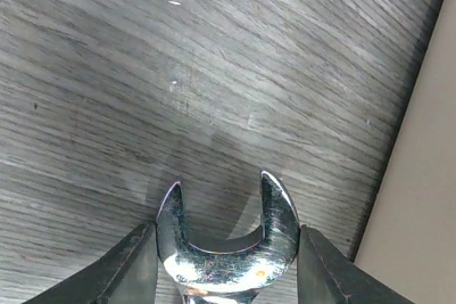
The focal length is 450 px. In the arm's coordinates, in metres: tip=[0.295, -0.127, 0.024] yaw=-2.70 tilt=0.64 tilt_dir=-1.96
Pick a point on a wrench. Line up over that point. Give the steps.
Wrench: pixel (220, 280)
Spot straight below the gripper: (222, 235)
Offset right in the image ≈ -0.007 m
Offset up in the image ≈ -0.009 m
Image right, in the arm's axes = (cos(yaw), sin(yaw)) = (cos(-2.70), sin(-2.70)) = (-0.904, -0.427)
Image up, in the arm's axes = (-sin(yaw), cos(yaw)) = (0.427, -0.904)
Move = offset right · image right + offset up · image up = -0.007 · (-0.904, -0.427) + (-0.009) · (0.427, -0.904) = (0.002, 0.011) m
Goal = tip + move = (0.295, -0.127) + (0.002, 0.011) = (0.297, -0.116) m
Distance to move = √(0.002² + 0.011²) = 0.011 m
Lined up before moving (within 0.02 m)? 0.011 < 0.02, so yes
